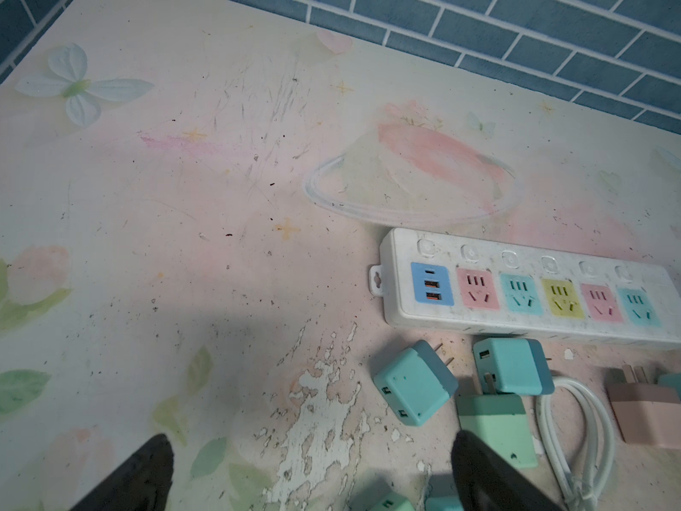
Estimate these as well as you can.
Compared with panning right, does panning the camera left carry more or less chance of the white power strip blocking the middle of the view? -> Less
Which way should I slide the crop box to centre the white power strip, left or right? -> Right
